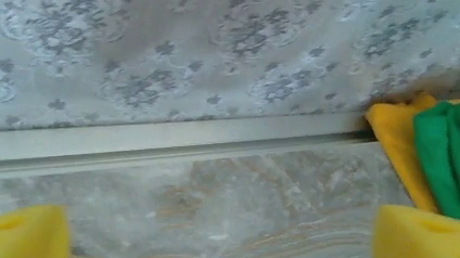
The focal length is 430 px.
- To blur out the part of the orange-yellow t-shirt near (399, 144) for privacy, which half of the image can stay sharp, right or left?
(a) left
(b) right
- (a) left
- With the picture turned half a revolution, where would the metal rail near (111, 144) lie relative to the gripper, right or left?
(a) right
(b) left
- (a) right
